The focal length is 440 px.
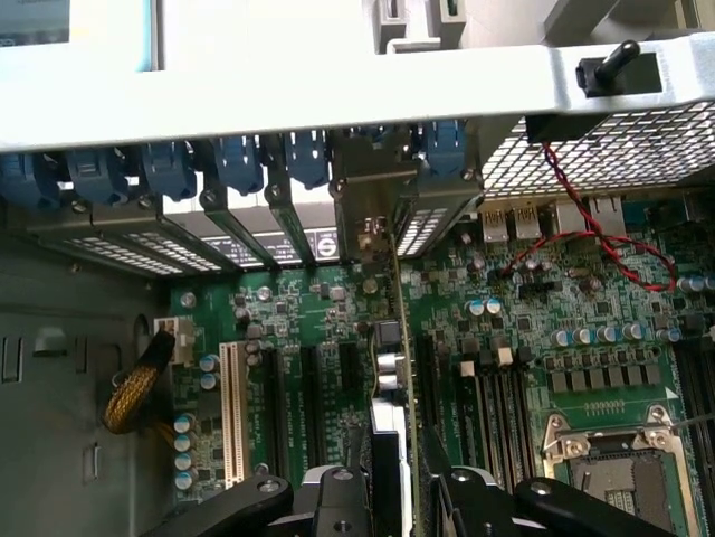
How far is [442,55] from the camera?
99 millimetres

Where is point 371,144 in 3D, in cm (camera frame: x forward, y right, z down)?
(13.8, 0.5, -4.0)

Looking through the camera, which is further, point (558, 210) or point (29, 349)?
point (558, 210)

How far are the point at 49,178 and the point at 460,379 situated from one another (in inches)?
7.92

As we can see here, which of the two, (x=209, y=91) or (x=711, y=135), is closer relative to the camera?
(x=209, y=91)

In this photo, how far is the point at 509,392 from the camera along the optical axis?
0.23m

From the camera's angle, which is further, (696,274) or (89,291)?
(696,274)

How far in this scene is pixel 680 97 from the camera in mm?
101

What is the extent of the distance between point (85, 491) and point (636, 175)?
0.27 meters

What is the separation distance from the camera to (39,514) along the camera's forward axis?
0.467ft

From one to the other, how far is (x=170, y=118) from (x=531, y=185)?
163 mm

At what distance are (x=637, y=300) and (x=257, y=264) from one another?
0.21 m

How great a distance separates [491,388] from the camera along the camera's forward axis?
0.23 metres

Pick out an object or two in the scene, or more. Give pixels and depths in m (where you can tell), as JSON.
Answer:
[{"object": "gpu", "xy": [388, 376]}, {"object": "blue clips", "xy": [241, 162], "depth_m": 0.126}]

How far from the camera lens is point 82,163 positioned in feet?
0.40

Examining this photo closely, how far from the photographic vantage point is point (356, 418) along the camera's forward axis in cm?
23.3

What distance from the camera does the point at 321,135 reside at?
0.13m

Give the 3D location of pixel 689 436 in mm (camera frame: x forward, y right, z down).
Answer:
(235, 180, 88)
